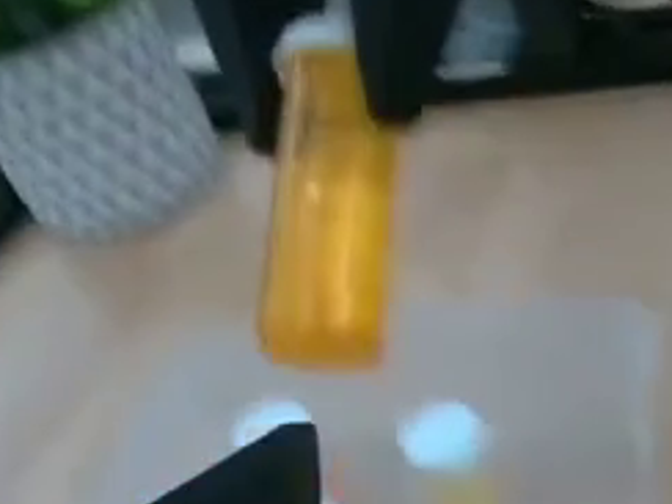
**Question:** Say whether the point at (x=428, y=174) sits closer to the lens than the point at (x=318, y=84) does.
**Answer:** No.

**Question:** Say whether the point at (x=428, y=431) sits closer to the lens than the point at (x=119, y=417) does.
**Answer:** Yes.

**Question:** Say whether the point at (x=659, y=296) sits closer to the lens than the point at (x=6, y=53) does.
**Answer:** Yes.

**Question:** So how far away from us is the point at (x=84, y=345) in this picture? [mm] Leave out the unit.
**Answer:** 507

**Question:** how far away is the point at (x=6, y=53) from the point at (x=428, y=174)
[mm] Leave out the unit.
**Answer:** 246

